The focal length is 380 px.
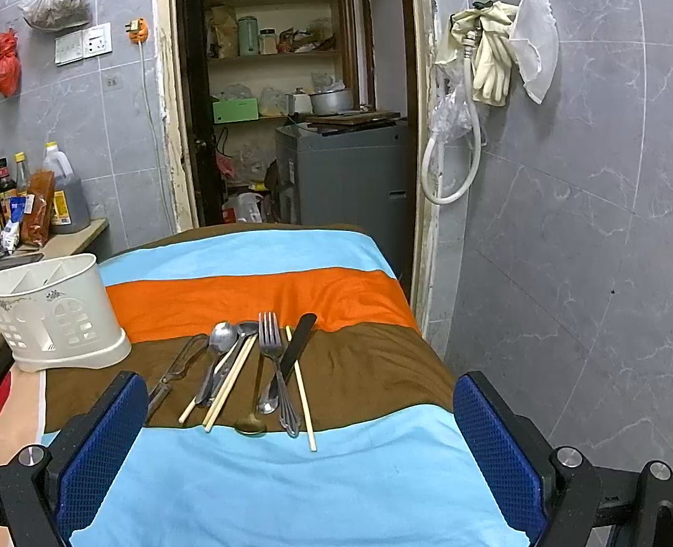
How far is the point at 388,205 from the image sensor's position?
1.51m

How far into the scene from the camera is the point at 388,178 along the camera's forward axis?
1462mm

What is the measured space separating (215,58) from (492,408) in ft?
7.38

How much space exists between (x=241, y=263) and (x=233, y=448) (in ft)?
1.24

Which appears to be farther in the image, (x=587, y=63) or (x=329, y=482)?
(x=587, y=63)

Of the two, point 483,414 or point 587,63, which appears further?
point 587,63

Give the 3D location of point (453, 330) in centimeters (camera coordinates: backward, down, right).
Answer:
(-130.4, 20.2, 41.8)

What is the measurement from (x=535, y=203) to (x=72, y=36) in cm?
123.8

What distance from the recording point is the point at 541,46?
0.58m

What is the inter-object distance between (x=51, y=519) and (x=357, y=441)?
11.74 inches

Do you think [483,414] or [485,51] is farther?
[485,51]

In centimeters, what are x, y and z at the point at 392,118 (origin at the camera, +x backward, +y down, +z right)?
(-142.4, -61.2, 23.1)

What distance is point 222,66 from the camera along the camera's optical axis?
1955 millimetres

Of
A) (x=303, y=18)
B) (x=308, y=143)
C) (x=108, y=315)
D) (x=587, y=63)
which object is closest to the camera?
(x=108, y=315)

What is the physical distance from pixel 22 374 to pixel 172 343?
0.23 metres

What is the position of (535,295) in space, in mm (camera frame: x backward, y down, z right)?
(-830, 53, 482)

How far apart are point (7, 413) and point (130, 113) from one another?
0.81m

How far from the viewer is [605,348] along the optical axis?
23.63 inches

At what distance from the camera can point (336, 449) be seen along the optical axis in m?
0.31

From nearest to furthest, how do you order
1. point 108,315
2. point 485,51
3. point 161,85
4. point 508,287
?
1. point 108,315
2. point 485,51
3. point 161,85
4. point 508,287

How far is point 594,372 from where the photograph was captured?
629mm

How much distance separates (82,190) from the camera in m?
0.87

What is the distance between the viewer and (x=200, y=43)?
1.48 m
